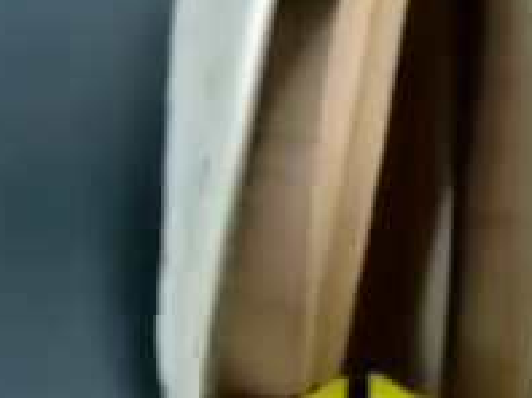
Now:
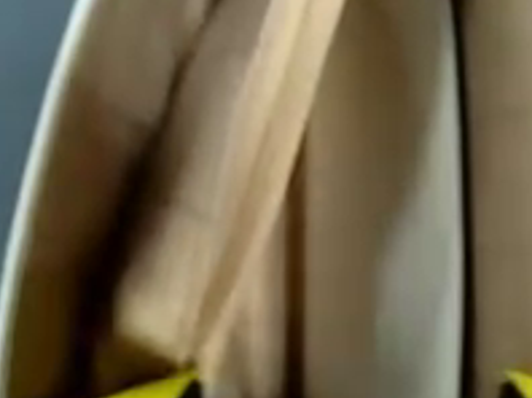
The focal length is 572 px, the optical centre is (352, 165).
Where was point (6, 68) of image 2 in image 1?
[18, 51]
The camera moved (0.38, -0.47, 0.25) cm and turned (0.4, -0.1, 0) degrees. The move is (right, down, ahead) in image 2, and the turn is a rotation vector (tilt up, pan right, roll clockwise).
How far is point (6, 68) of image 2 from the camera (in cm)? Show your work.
Match in image 1: (18, 51)
Lens distortion: too large to triangulate
Depth by eye ≈ 16.9 cm
